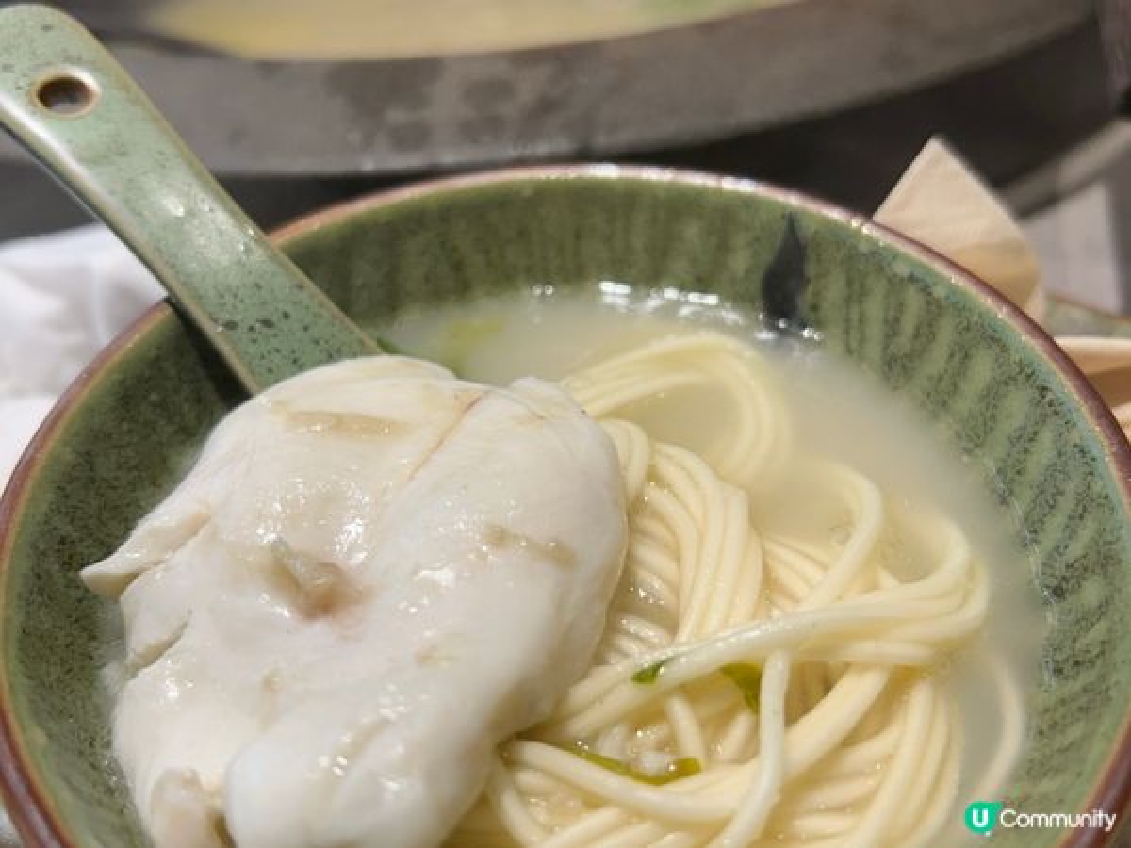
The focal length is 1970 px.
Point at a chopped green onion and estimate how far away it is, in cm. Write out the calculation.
Location: (641, 775)
Endpoints: (573, 750), (698, 773)
Span in the image = sqrt((698 - 573)^2 + (773 - 750)^2) = 127 px
True span ≈ 1.6 cm
Distance from the camera = focal length * true span / span in the image = 1970 * 1.6 / 127 = 24.8 cm
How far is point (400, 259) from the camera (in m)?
0.317
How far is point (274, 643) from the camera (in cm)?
24.0
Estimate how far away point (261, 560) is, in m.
0.246
